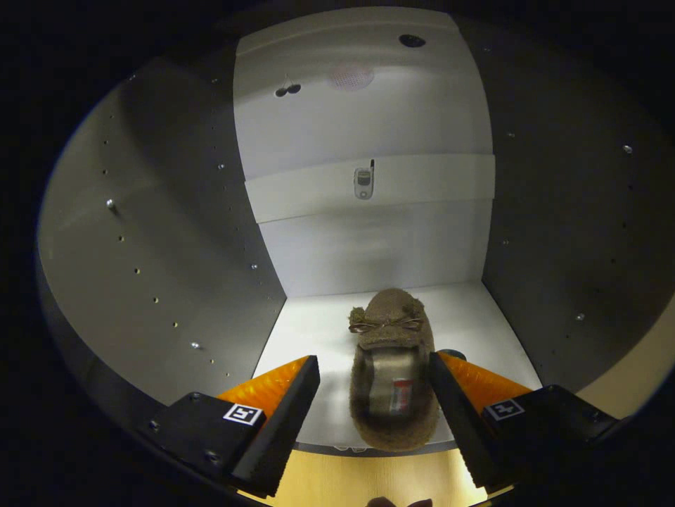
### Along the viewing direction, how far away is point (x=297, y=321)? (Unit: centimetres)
Point (x=297, y=321) sits about 32.1 cm away.

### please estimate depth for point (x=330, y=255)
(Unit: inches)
The camera is 13.1 in from point (x=330, y=255).

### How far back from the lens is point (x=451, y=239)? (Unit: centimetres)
About 29.4 cm.

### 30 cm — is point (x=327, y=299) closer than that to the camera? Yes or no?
no

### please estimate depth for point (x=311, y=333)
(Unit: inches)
Approximately 11.5 in.

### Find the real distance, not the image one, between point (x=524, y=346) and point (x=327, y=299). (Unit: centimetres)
Approximately 29.4 cm.

